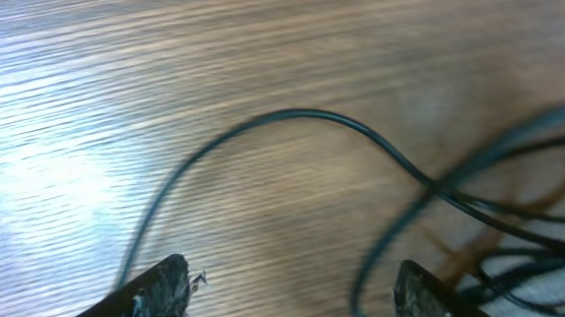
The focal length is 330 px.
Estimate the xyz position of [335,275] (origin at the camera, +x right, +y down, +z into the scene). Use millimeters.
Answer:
(24, 52, 146)

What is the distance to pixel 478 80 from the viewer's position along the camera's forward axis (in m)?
0.149

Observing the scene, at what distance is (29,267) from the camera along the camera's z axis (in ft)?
0.445

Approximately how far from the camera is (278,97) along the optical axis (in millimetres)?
142

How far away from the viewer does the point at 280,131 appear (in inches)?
5.61

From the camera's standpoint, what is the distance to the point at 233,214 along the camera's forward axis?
0.465ft

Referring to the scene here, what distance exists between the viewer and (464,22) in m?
0.148

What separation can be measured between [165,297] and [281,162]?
0.245 feet

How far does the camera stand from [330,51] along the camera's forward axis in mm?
143

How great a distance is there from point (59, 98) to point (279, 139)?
90 mm

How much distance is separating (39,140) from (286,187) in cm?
10.1

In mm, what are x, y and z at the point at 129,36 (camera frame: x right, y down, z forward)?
(-62, -50, 136)

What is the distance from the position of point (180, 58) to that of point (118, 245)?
8.1 centimetres

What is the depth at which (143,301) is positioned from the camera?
71 millimetres

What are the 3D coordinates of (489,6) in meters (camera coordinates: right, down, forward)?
(0.097, -0.071, 0.149)

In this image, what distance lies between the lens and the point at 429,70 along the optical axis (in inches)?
5.79

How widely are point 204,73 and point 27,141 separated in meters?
0.074

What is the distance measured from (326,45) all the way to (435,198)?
0.085 m
